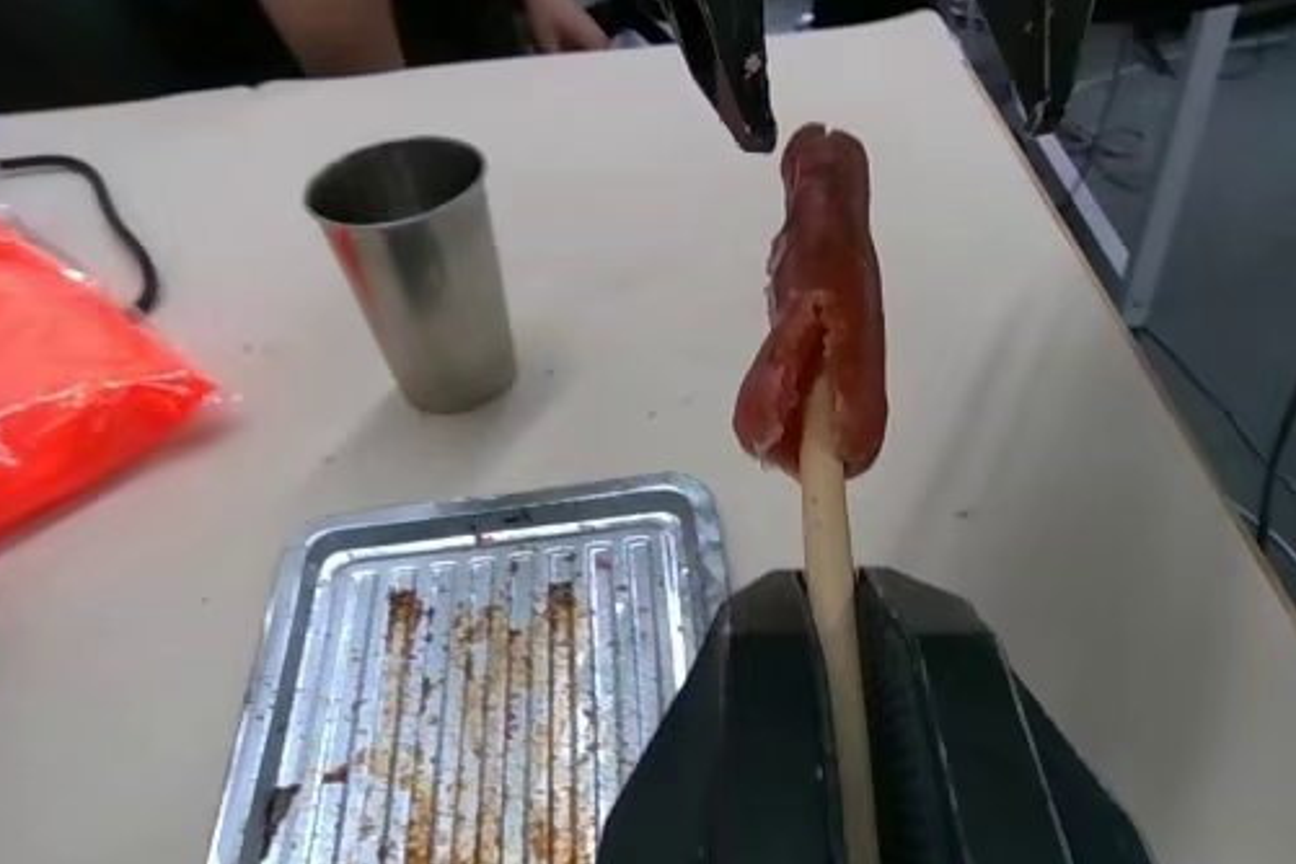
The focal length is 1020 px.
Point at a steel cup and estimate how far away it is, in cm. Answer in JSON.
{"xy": [417, 270], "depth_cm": 32.8}
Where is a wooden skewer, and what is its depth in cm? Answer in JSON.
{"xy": [823, 521], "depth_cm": 10.0}
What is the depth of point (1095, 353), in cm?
37.4
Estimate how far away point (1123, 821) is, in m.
0.06
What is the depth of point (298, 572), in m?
0.31
